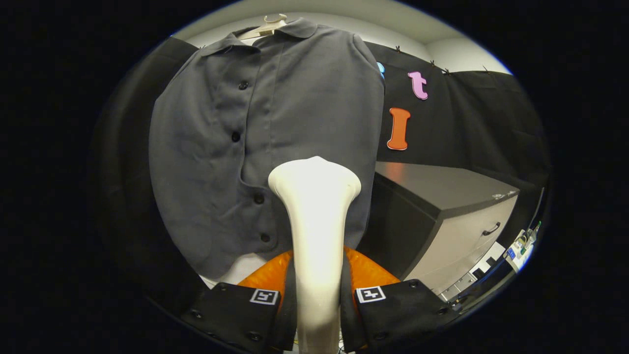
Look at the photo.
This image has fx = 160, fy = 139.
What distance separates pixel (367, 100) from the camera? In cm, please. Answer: ~22.7 cm.
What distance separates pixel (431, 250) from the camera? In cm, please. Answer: ~20.2 cm.
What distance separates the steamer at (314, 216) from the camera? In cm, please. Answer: ~11.6 cm.
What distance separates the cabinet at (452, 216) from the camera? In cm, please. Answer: ~18.6 cm.
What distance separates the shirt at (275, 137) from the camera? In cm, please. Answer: ~22.8 cm.
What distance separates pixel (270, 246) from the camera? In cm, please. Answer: ~25.4 cm.
